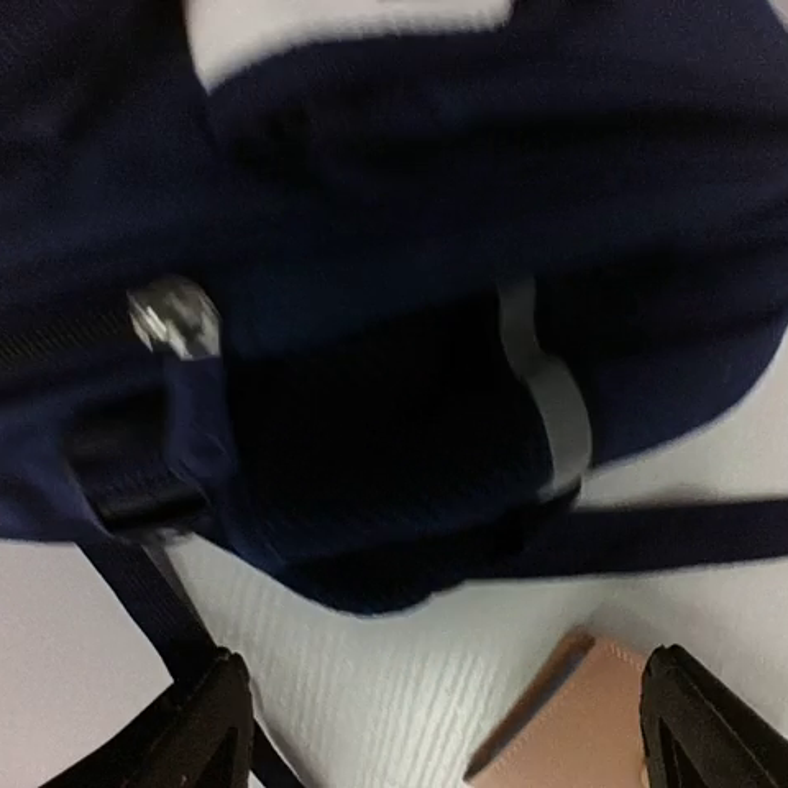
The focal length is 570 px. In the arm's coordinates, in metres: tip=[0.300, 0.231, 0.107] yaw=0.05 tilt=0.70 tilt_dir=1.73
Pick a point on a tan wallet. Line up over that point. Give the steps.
Tan wallet: at (575, 723)
Where the gripper would land: (489, 601)
Gap right in the image ≈ 0.030 m
Gap up in the image ≈ -0.043 m
Image right, in the arm's axes = (cos(yaw), sin(yaw)) = (cos(0.05), sin(0.05)) = (0.999, 0.050)
Image up, in the arm's axes = (-sin(yaw), cos(yaw)) = (-0.050, 0.999)
Move = gap right × image right + gap up × image up = 0.030 × (0.999, 0.050) + (-0.043) × (-0.050, 0.999) = (0.032, -0.041) m
Target = tip + move = (0.300, 0.231) + (0.032, -0.041) = (0.332, 0.190) m
Length of the move = √(0.032² + (-0.041)²) = 0.052 m
Already lined up (within 0.02 m)? 0.052 ≥ 0.02, so no
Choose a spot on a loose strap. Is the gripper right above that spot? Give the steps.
Loose strap: at (714, 522)
Where the gripper would land: (489, 601)
Gap right in the image ≈ 0.085 m
Gap up in the image ≈ 0.026 m
Image right, in the arm's axes = (cos(yaw), sin(yaw)) = (cos(0.05), sin(0.05)) = (0.999, 0.050)
Image up, in the arm's axes = (-sin(yaw), cos(yaw)) = (-0.050, 0.999)
Move = gap right × image right + gap up × image up = 0.085 × (0.999, 0.050) + 0.026 × (-0.050, 0.999) = (0.084, 0.030) m
Target = tip + move = (0.300, 0.231) + (0.084, 0.030) = (0.384, 0.261) m
Length of the move = √(0.084² + 0.030²) = 0.089 m
Lined up (within 0.02 m)? 0.089 ≥ 0.02, so no
